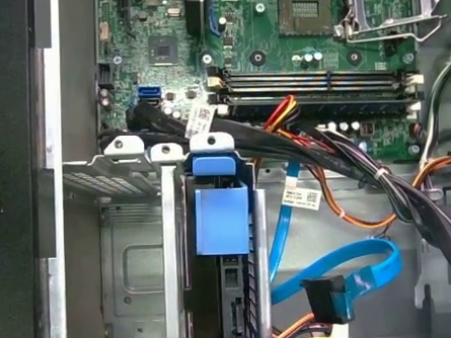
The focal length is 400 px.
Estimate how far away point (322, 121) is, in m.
0.300
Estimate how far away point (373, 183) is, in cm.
24.8
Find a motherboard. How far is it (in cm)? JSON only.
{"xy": [235, 38], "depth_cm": 30.4}
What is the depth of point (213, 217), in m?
0.158
